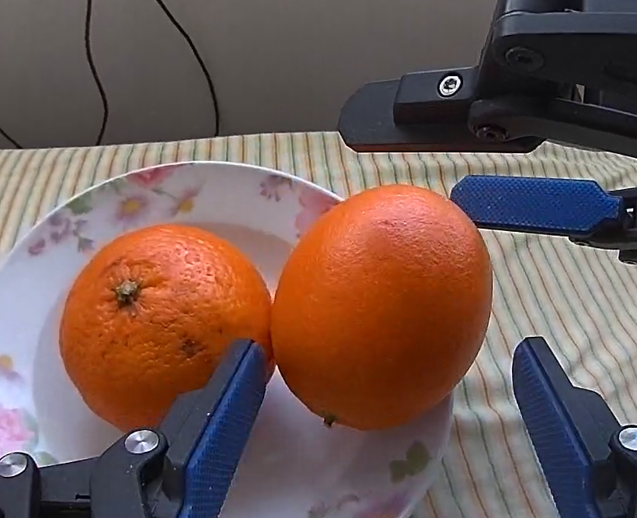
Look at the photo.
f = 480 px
Question: How far away from the viewer does the floral plate @ (x=13, y=288) sit?
(A) 2.9 cm
(B) 9.2 cm
(C) 5.2 cm
(D) 16.2 cm
Answer: D

Question: i need the depth for the point at (x=438, y=41)
(A) 40.1 cm
(B) 137.6 cm
(C) 74.3 cm
(D) 21.7 cm
Answer: A

Question: Estimate how far from the lens the point at (x=26, y=278) is.
(A) 9.9 cm
(B) 16.8 cm
(C) 28.6 cm
Answer: B

